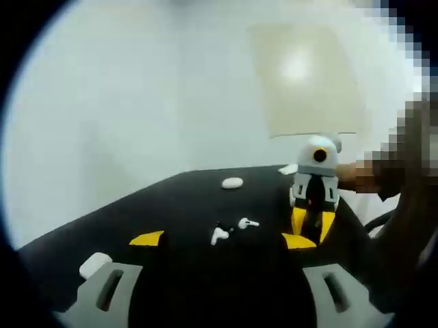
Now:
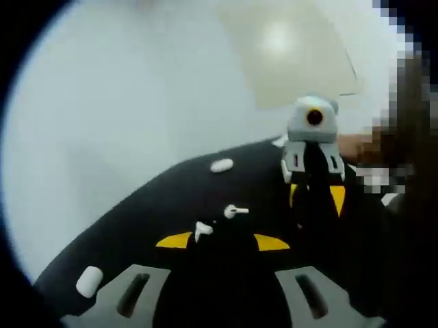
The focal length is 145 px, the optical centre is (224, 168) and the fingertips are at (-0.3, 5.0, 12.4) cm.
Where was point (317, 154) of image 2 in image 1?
[319, 185]
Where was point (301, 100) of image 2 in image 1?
[311, 140]
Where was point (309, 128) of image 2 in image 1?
[315, 164]
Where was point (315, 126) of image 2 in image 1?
[319, 163]
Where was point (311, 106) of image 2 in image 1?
[318, 146]
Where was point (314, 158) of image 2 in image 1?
[315, 189]
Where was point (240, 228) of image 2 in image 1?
[253, 236]
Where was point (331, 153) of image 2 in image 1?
[330, 185]
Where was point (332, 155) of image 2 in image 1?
[331, 187]
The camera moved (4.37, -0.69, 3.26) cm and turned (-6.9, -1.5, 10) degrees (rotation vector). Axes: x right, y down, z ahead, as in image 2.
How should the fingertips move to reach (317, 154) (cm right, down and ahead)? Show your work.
Match in image 1: (319, 185)
Lens distortion: too large to triangulate
Depth ≈ 17.0 cm
Right of the camera ≈ 13.0 cm
Down from the camera ≈ -2.0 cm
Offset = (right, down, depth) − fingertips = (13.0, -2.0, 17.0) − (-0.3, 5.0, 12.4) = (13.3, -7.0, 4.6) cm
If I closed now, would that point be between the fingertips? no
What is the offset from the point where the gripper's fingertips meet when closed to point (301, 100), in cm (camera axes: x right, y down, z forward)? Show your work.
Match in image 1: (311, 140)
Lens distortion: too large to triangulate
Depth ≈ 15.5 cm
Right of the camera ≈ 10.1 cm
Down from the camera ≈ -8.9 cm
Offset = (right, down, depth) − fingertips = (10.1, -8.9, 15.5) − (-0.3, 5.0, 12.4) = (10.4, -13.9, 3.1) cm
If I closed now, would that point be between the fingertips? no
